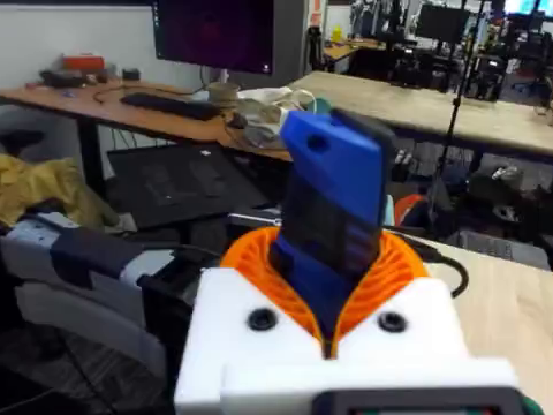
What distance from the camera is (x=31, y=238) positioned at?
436 mm

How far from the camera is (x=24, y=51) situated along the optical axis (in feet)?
6.04

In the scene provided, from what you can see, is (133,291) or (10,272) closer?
(133,291)

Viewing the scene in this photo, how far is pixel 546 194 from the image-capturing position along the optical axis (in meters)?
2.09

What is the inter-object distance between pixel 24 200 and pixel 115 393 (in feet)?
2.26

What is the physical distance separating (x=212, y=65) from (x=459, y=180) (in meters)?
1.54

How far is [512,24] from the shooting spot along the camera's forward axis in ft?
16.74

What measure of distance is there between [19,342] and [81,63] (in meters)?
1.20

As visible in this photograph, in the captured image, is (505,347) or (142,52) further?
(142,52)

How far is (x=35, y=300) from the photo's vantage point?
0.47m

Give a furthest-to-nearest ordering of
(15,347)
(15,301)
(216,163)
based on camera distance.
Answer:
(15,347) > (216,163) > (15,301)

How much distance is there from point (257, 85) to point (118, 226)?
1318mm

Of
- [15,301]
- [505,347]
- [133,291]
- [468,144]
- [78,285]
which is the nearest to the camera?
[133,291]

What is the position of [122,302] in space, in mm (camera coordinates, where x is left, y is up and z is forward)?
(141, -88, 408)

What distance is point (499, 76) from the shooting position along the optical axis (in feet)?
7.53

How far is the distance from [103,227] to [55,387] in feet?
1.96

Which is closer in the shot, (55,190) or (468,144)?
(55,190)

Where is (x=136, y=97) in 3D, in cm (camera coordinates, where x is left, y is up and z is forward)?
(57.3, 45.6, 179.8)

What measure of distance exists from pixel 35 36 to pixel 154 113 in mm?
677

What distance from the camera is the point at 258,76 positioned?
9.077ft

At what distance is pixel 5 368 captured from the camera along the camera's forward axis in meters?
1.54

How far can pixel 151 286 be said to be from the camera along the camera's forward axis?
0.38 metres

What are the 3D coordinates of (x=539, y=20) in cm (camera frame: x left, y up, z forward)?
(-331.3, 236.6, 498.0)
